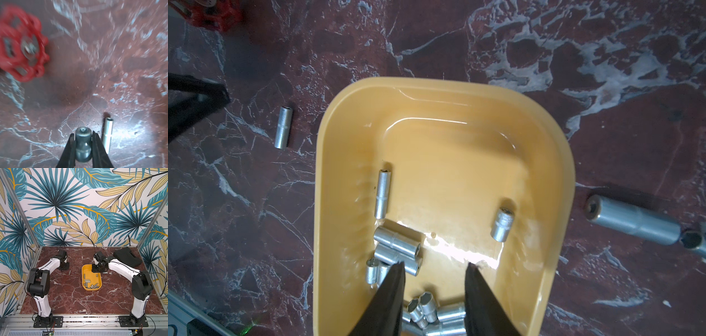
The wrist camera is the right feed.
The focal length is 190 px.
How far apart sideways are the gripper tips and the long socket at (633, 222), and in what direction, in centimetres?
The lateral shift required before the jaws line up with the long socket at (633, 222) is 13.8 cm to the right.
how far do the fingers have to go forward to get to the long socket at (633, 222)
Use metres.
Depth-wise, along the approach, the long socket at (633, 222) lies in front of the fingers by 0.038 m.
